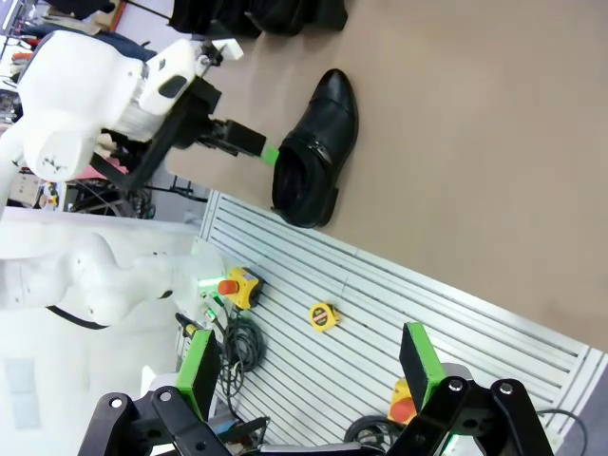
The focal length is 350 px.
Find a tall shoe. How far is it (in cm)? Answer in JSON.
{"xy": [315, 151], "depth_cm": 50.0}
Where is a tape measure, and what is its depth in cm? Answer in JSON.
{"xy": [324, 315], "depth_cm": 71.2}
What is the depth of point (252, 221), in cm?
88.8
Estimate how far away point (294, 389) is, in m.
0.77
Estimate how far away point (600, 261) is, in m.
0.31
